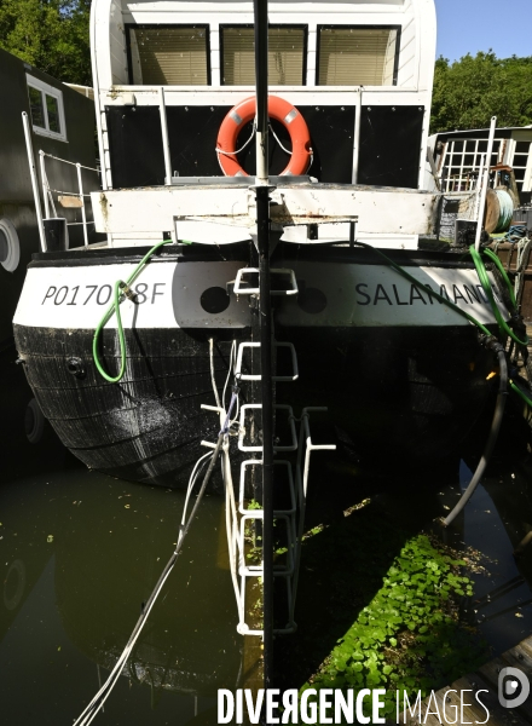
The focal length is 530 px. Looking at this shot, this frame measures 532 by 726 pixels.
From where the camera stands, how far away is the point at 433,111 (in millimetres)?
28953

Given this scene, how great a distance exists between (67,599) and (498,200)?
10.4m

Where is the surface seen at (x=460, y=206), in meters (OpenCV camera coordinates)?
(2.36, -1.90, 6.39)

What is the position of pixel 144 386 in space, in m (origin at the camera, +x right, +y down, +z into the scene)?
(-0.89, 0.17, 3.86)

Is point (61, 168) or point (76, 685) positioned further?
point (61, 168)

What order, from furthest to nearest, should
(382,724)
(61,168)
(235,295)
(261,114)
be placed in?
(61,168)
(235,295)
(382,724)
(261,114)

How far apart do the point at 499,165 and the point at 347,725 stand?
14.9 meters

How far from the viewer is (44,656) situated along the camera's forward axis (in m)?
3.33

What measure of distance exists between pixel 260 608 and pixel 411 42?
4877mm

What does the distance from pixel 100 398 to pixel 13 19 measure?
19809mm

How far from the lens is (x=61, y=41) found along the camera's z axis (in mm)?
18188

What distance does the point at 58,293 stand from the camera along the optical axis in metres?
4.03

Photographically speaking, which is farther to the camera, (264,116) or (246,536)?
(246,536)

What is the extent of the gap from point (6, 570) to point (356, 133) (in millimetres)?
4153

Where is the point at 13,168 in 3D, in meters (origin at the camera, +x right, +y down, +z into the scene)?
(-4.38, -3.37, 9.14)

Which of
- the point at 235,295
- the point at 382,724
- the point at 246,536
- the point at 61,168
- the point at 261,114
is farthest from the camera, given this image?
the point at 61,168

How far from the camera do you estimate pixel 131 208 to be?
8.96ft

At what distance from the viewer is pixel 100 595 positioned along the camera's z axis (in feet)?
12.5

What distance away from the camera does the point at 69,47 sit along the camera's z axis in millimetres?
18047

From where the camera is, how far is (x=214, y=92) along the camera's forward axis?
185 inches

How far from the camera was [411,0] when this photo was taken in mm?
4691

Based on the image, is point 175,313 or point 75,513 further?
point 75,513

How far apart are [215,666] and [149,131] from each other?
14.1 ft
